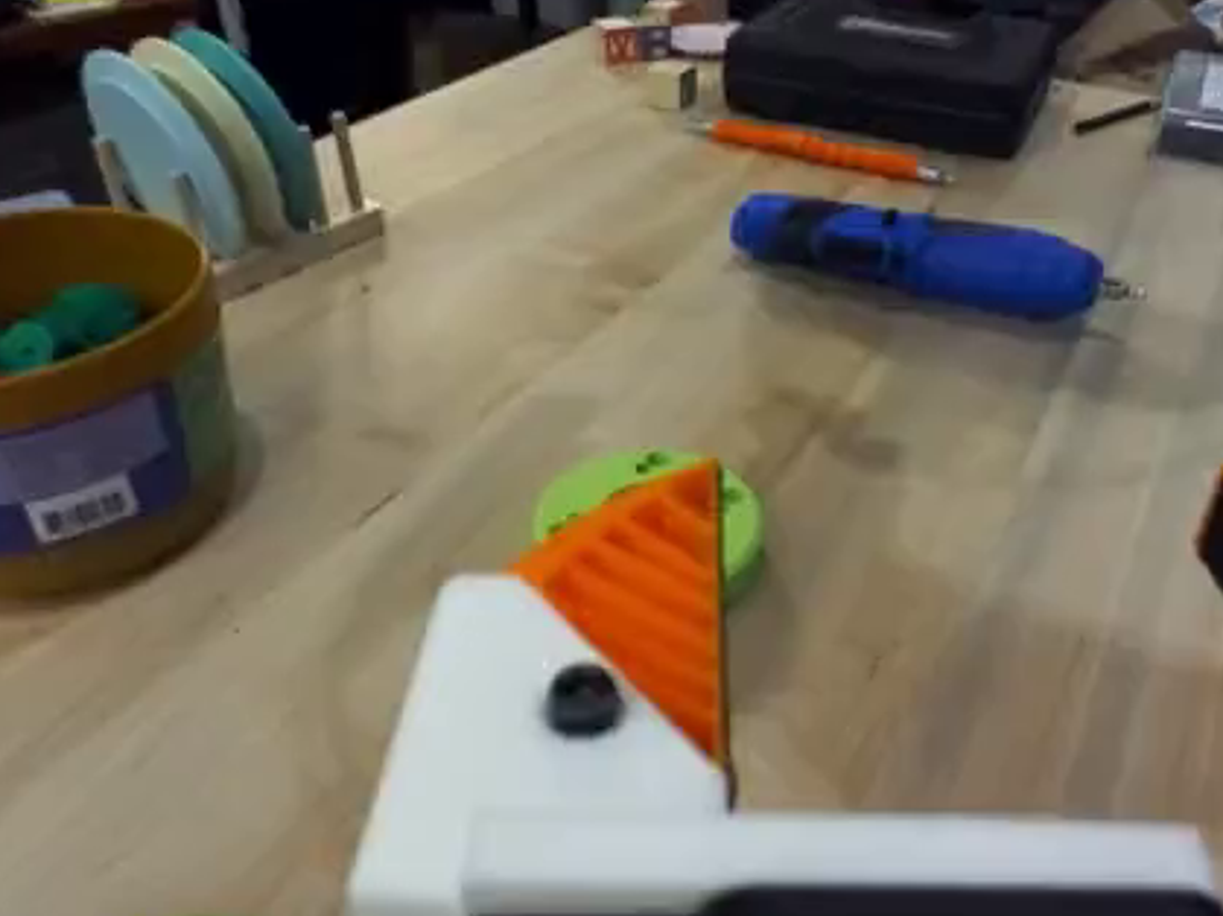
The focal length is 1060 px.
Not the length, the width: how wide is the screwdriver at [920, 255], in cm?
Approximately 4.5 centimetres

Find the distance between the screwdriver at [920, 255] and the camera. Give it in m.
Approximately 0.580 metres

